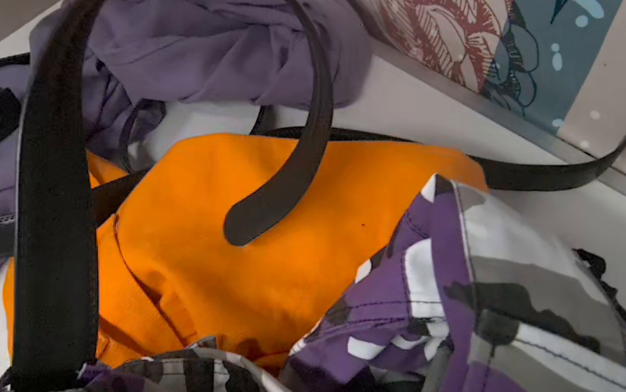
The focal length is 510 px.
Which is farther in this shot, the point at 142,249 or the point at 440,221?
the point at 142,249

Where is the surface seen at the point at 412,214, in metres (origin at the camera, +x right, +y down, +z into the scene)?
(0.052, 0.010, 0.279)

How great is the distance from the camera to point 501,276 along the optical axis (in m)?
0.220

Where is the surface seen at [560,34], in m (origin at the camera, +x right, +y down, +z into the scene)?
(0.221, -0.133, 0.503)

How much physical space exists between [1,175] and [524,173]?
0.504 m

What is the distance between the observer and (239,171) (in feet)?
1.295

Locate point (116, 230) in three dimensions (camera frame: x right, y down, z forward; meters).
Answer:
(-0.153, 0.026, 0.379)

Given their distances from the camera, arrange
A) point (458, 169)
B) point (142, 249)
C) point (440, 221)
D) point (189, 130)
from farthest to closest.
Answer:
1. point (189, 130)
2. point (458, 169)
3. point (142, 249)
4. point (440, 221)

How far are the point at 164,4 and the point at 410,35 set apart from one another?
0.278m

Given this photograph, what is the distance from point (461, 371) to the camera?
0.193 metres

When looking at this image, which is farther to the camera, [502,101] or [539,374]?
[502,101]

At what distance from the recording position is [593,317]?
21.4 centimetres

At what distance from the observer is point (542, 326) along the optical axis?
20.6cm

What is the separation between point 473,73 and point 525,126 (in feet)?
0.253

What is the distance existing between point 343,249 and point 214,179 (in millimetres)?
112

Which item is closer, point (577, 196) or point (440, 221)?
point (440, 221)

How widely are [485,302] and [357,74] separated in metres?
0.380

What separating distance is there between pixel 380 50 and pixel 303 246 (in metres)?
0.322

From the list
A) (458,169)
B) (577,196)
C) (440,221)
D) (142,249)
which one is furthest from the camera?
(577,196)

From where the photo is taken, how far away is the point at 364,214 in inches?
15.33

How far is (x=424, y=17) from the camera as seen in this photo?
58.9cm

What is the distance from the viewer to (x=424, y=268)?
0.258 meters

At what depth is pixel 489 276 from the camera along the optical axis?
0.219 m
